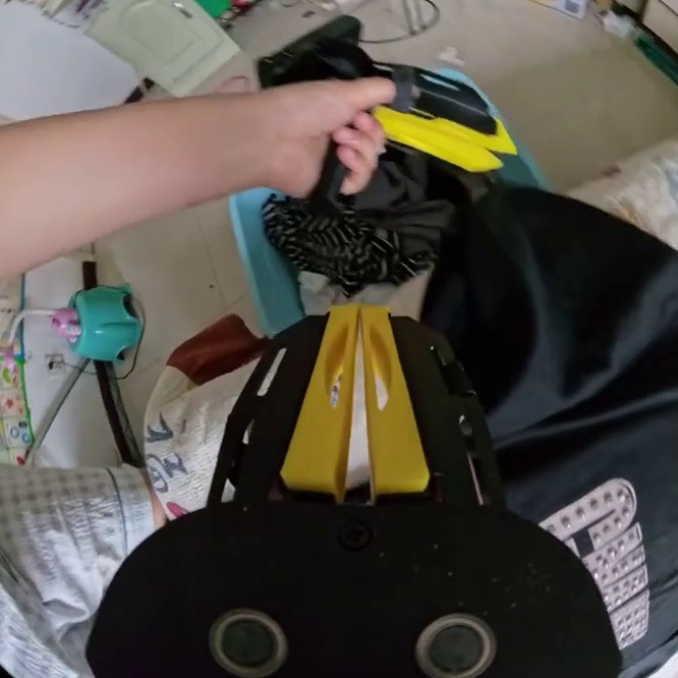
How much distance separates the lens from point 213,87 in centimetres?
122.3

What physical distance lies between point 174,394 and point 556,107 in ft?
4.515

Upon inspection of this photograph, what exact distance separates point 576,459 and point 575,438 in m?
0.023

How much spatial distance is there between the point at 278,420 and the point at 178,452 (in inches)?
16.57

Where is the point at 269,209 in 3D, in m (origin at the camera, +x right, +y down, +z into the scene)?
(-0.203, -0.363, 0.755)

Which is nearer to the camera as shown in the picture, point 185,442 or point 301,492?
point 301,492

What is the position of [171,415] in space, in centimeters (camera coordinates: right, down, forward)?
(-27.7, 12.9, 42.8)

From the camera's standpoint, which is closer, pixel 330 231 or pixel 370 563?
pixel 370 563

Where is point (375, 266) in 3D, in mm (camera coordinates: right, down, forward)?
(82, -166, 642)

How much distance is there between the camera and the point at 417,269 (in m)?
0.608

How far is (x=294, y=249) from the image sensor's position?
2.510ft

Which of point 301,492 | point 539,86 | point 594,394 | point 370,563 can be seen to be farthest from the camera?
point 539,86

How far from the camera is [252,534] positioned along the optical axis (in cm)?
4.8

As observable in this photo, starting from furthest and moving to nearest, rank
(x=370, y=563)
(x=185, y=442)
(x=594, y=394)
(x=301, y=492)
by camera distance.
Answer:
(x=185, y=442) > (x=594, y=394) > (x=301, y=492) > (x=370, y=563)

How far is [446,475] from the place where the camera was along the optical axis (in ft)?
0.199

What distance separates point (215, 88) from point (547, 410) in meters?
2.048

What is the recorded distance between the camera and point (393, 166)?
0.608m

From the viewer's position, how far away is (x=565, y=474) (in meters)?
0.215

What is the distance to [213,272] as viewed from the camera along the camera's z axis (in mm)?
1136

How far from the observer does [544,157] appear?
64.0 cm

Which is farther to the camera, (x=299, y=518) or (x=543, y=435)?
(x=543, y=435)

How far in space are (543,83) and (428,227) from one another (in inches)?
31.70

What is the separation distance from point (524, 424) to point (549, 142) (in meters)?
0.944
